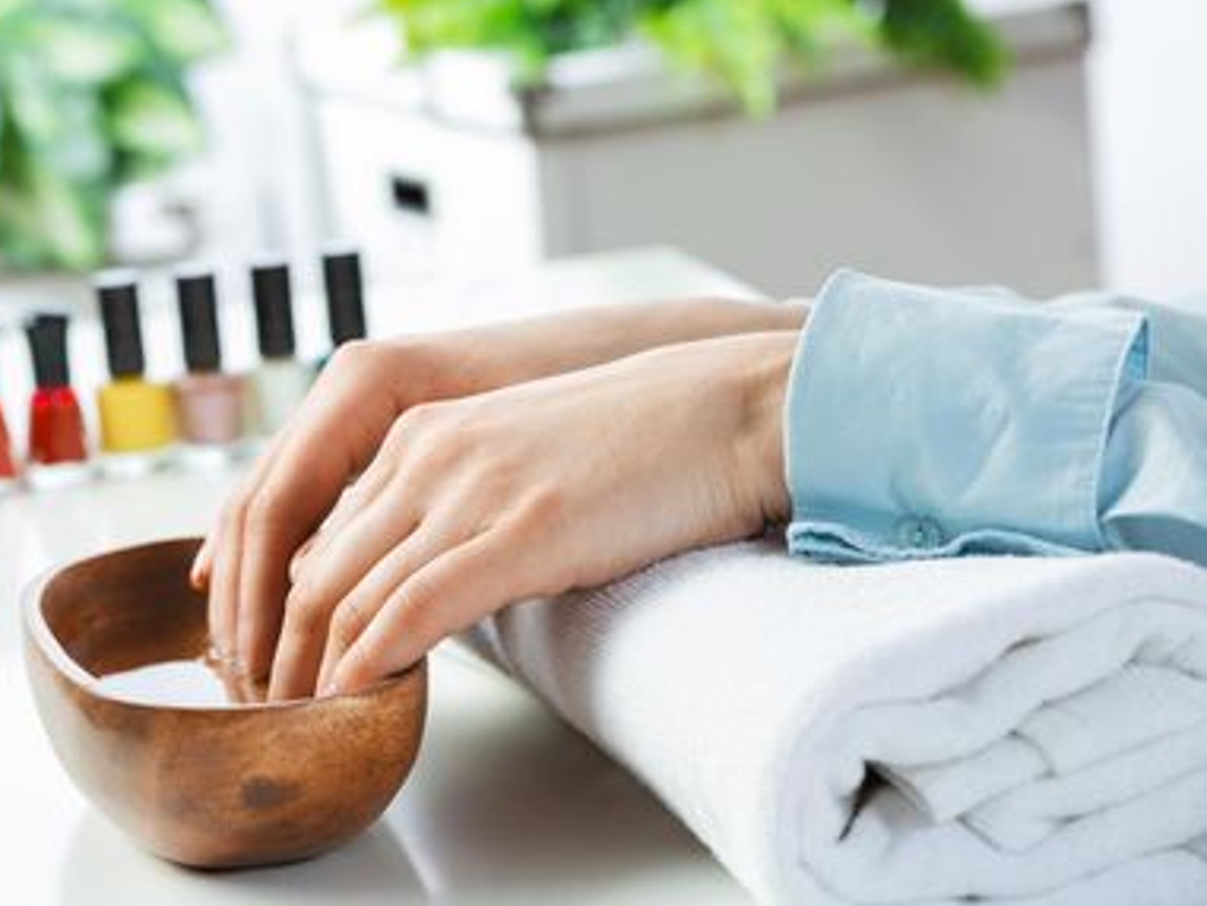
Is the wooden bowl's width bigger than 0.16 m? no
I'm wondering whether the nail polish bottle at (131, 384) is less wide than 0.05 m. yes
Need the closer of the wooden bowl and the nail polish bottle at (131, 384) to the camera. wooden bowl
